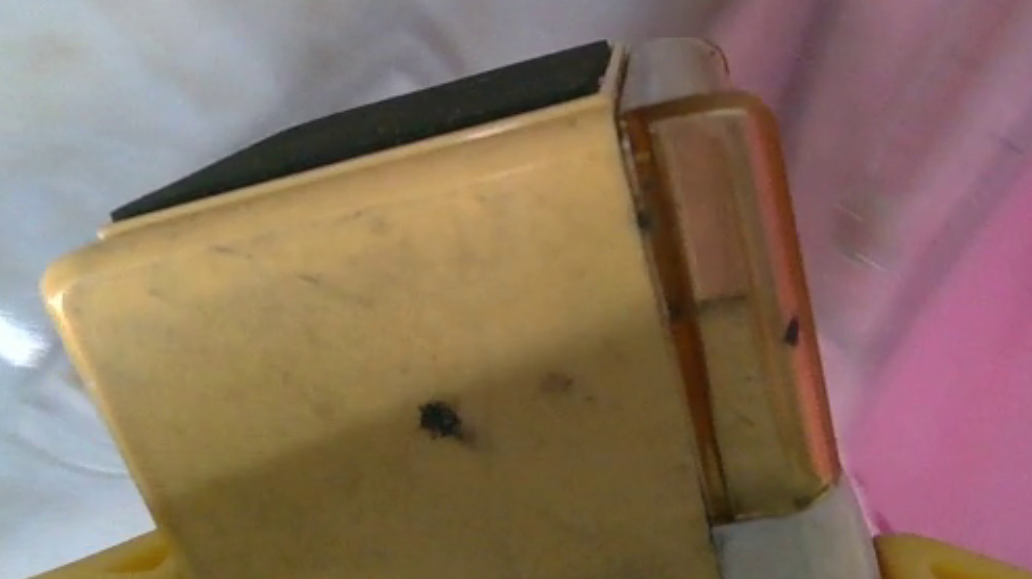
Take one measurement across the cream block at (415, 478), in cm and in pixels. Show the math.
Actual size ≈ 5.6 cm
Endpoints: (167, 536), (821, 385)
Apparent size = √((821 − 167)² + (536 − 385)²) = 671 px
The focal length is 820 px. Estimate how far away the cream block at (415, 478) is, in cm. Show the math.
Depth = focal length × actual size ÷ apparent size = 820 × 5.6 ÷ 671 = 6.8 cm
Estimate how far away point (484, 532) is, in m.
0.07
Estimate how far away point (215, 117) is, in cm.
20.7
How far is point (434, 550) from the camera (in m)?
0.07
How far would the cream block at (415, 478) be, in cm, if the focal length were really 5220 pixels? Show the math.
Depth = focal length × actual size ÷ apparent size = 5220 × 5.6 ÷ 671 = 43.6 cm
